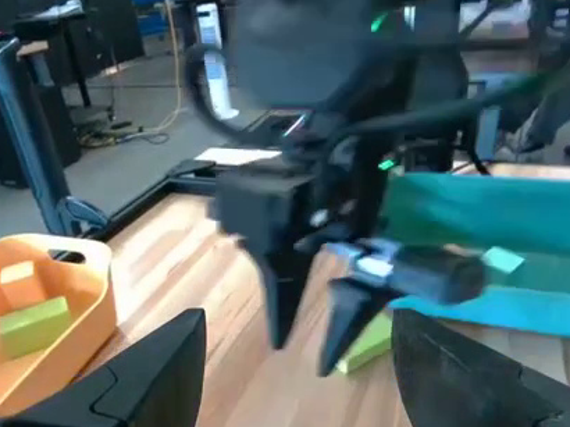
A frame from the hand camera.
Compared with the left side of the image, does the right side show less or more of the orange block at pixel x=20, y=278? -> less
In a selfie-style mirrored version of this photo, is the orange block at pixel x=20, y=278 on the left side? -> no
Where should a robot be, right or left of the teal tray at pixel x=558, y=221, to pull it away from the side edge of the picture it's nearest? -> left
